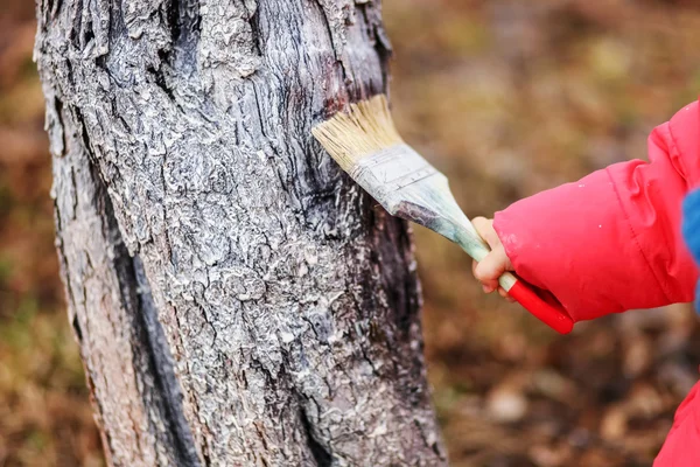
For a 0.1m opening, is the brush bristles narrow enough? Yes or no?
yes
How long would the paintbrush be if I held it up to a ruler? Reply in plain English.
In the real world, the longest dimension of the paintbrush is about 0.232m.
